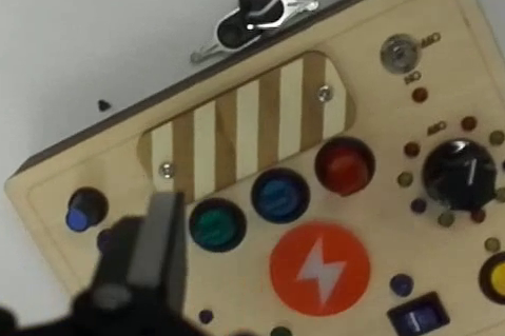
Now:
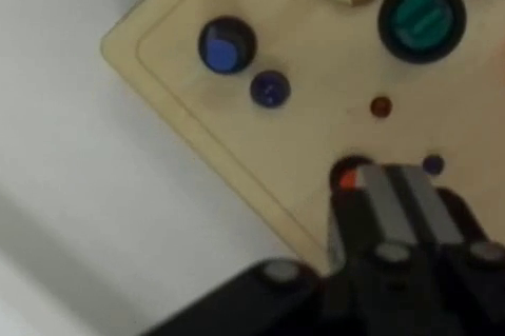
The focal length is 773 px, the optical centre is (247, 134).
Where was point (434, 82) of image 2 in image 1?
[217, 266]
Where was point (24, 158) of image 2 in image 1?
out of view
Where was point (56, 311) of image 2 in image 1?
out of view
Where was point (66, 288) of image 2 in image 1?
out of view
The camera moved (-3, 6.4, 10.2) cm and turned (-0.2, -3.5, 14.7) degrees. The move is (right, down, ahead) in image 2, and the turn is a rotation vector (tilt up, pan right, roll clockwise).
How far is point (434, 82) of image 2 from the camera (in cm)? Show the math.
Same point in image 1: (217, 266)
Lens distortion: small
With the camera's turn undone = (217, 266) rotated by (0.2, 3.5, -14.7) degrees = (298, 261)
Disparity in y = 261 - 82 = 179 px
Pixels from centre = 261 - 134 = 127 px
Depth = (focal length * move down - pixels from centre * move ahead) / disparity = (773 * 6.4 - 127 * 10.2) / 179 = (4947.2 - 1295.4) / 179 = 3651.8 / 179 = 20.4 cm
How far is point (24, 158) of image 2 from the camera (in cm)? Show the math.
Same point in image 1: out of view, so can't triangulate
Depth by eye: about 25.6 cm
